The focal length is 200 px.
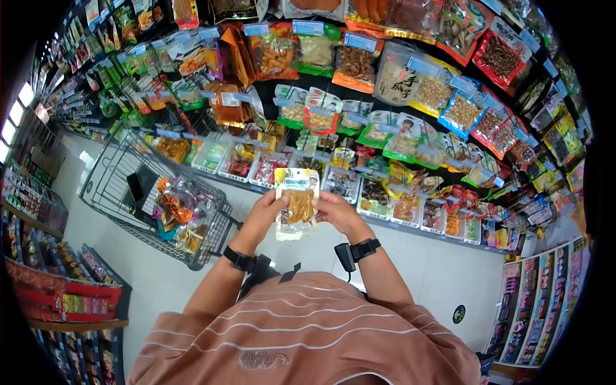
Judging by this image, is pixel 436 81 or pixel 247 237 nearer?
pixel 247 237

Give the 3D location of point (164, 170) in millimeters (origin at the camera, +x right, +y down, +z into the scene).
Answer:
(-844, -129, 1057)

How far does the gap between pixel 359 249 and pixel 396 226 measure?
1.024 m

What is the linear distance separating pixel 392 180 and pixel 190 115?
4.396ft

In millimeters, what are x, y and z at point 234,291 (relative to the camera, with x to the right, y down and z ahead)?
(-131, 214, 363)

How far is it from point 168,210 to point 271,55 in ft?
3.025

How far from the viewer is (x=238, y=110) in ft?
2.988

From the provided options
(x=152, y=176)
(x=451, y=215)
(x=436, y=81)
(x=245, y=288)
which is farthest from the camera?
(x=451, y=215)

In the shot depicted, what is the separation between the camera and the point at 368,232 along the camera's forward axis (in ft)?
1.361

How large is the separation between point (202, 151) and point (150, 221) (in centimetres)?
67.1

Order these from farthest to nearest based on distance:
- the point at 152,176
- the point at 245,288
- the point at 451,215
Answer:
the point at 451,215 > the point at 152,176 > the point at 245,288

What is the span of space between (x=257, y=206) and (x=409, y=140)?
2.469 feet

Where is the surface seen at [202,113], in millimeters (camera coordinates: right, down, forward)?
(-628, -511, 1142)

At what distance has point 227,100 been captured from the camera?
84.9 centimetres

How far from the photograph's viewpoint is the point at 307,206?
473 mm

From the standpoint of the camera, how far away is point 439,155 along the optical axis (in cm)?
72.8

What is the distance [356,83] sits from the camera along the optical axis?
2.117ft

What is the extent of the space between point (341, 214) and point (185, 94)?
3.407ft

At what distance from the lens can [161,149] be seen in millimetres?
1379

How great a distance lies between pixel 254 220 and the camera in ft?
1.351

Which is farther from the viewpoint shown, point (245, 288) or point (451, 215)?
point (451, 215)

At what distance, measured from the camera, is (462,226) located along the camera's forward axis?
113.0 centimetres
